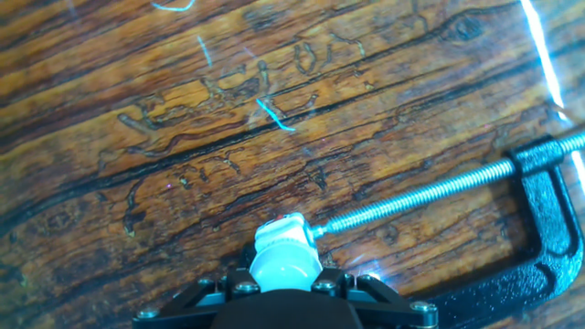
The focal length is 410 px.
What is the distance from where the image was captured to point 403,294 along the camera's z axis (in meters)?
0.36

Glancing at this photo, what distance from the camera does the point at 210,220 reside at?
355 mm

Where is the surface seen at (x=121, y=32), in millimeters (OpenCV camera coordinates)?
(-145, -107, 347)

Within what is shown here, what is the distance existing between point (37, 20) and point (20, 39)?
0.072ft

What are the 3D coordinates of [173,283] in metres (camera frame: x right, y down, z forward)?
(-0.105, 0.106, 0.358)

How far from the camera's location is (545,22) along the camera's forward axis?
0.34m

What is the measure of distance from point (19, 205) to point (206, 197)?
160 millimetres

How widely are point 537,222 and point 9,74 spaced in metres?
0.46

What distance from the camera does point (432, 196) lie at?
0.33 meters

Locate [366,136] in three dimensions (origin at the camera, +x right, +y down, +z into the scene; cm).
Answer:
(6.1, -2.1, 35.1)

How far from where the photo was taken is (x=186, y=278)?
35.7cm

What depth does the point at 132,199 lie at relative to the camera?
0.35 metres

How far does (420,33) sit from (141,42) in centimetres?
23.4

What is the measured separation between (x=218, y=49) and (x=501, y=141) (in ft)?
0.82

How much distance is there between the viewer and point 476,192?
35.2cm

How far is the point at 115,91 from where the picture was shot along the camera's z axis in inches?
13.78

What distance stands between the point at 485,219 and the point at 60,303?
0.37 metres

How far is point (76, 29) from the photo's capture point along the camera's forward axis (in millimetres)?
346
